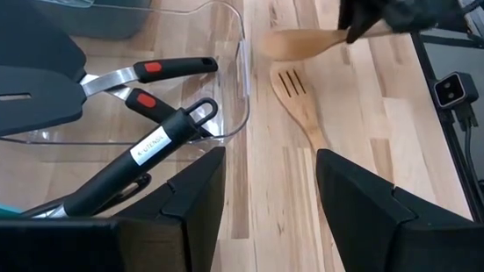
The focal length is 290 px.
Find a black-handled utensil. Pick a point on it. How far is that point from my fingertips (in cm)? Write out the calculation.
Where the fingertips would meet: at (273, 166), depth ≈ 11.0 cm
Black-handled utensil: at (171, 134), depth ≈ 17.7 cm
Ahead = object depth - fingertip depth = 17.7 - 11.0 = 6.7 cm
Right of the fingertips ≈ -5.7 cm
Down from the fingertips ≈ -0.8 cm
Straight-line distance = √(ahead² + right² + down²) = √(6.7² + (-5.7)² + (-0.8)²) = 8.8 cm
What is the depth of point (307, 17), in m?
0.493
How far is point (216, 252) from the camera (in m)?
0.314
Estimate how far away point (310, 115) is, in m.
0.407
